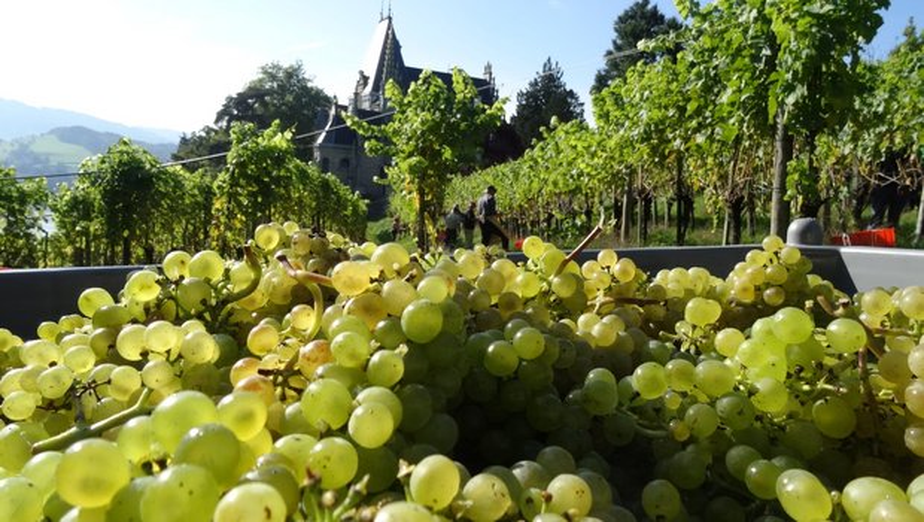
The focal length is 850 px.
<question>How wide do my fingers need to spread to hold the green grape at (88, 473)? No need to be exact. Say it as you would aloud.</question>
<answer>Sixteen millimetres.</answer>
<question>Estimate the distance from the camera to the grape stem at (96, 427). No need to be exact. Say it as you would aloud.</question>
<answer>One hundred eighty-four millimetres.</answer>
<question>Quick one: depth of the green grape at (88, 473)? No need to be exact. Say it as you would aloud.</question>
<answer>One hundred seventy-eight millimetres.</answer>
